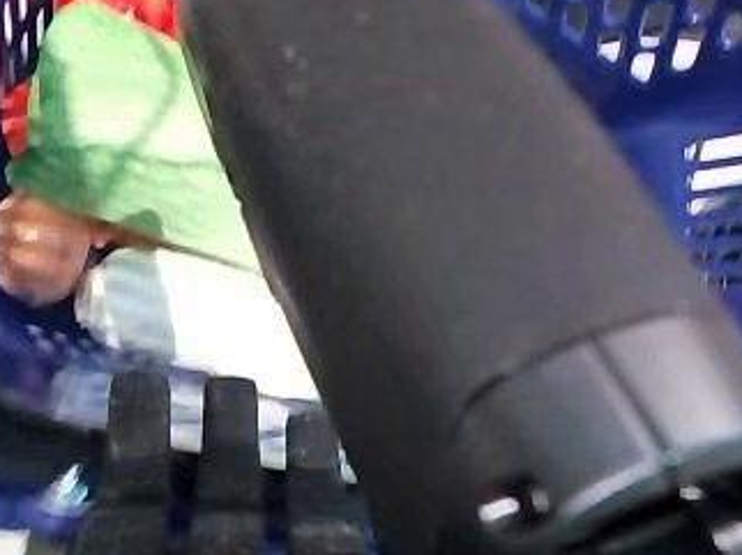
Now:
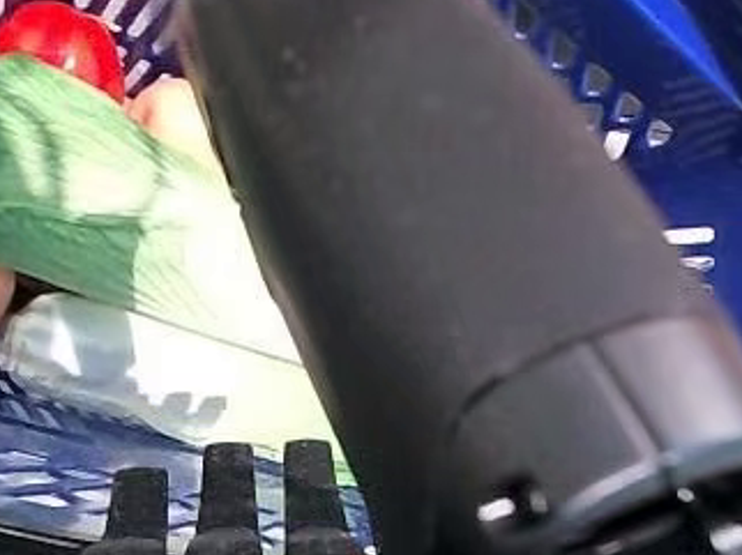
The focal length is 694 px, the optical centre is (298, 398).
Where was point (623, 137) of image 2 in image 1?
[695, 39]
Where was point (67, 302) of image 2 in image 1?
[141, 258]
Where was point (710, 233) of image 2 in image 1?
out of view
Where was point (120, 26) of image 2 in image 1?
out of view
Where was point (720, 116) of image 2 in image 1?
out of view
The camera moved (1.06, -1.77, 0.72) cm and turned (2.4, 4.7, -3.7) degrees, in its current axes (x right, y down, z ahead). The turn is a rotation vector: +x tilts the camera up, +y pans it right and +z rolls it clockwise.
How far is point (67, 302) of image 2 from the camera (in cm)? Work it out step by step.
Match in image 1: (141, 258)
Lens distortion: small
With the camera's turn undone = (141, 258) rotated by (-2.4, -4.7, 3.7) degrees = (90, 274)
Parallax in y = 274 - 302 = -28 px
Pixels from centre = 274 - 398 = -124 px
Depth = (focal length * move down - pixels from centre * move ahead) / parallax = (694 * (-1.77) - (-124) * 0.72) / (-28) = (-1228.38 - (-89.28)) / (-28) = -1139.1 / (-28) = 40.7 cm
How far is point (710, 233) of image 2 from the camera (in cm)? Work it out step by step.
Match in image 1: out of view, so can't triangulate
Depth ~ 39.6 cm
